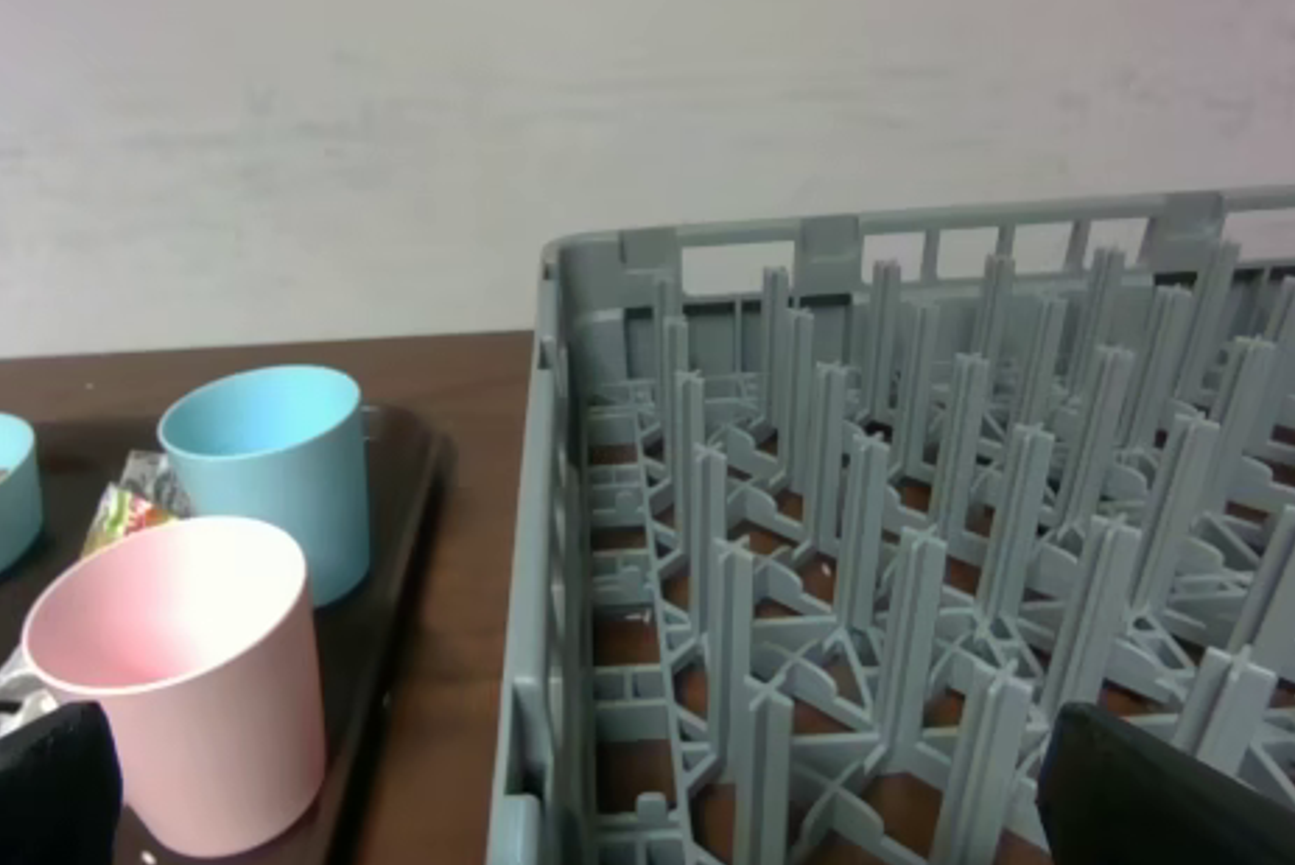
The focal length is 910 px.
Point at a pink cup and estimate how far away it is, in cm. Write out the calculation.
Location: (166, 634)
Edge pixels: (120, 541), (305, 808)
Span in pixels = √((305 − 120)² + (808 − 541)²) = 325 px
Actual span ≈ 10.0 cm
Distance = focal length × actual span / span in pixels = 910 × 10.0 / 325 = 28.0 cm
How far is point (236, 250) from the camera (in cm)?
60.7
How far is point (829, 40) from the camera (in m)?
0.53
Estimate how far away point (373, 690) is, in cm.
33.2
